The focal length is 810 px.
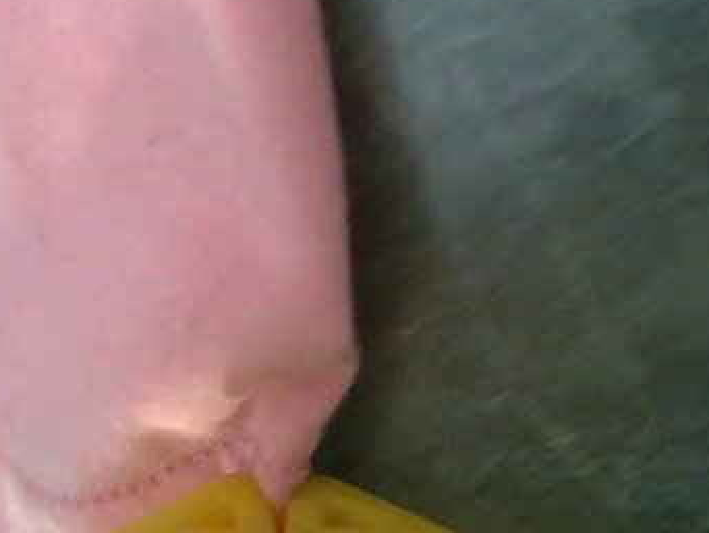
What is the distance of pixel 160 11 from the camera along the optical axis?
0.260 ft

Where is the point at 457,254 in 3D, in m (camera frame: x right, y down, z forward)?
(0.010, -0.001, 0.080)

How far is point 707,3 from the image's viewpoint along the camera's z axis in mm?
62

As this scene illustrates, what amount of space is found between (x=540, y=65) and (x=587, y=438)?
0.04m

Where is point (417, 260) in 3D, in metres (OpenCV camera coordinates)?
(0.006, -0.001, 0.082)

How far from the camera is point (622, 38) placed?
6.6 cm

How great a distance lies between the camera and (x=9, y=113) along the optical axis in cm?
9.6

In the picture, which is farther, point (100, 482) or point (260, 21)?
point (100, 482)

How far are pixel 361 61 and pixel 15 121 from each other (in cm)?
4.7

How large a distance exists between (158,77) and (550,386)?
0.05 m

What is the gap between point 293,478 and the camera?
0.289 ft

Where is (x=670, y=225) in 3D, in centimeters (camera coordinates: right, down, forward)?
(2.6, -0.4, 7.0)

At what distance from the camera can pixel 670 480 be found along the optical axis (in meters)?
0.08

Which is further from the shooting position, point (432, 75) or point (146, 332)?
point (146, 332)

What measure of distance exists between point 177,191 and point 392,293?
2.6 centimetres

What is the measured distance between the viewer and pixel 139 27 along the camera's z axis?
81 mm

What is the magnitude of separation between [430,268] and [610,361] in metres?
0.02

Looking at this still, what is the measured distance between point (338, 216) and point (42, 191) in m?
0.04

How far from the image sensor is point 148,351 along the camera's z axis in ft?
0.31

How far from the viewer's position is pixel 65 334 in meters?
0.10
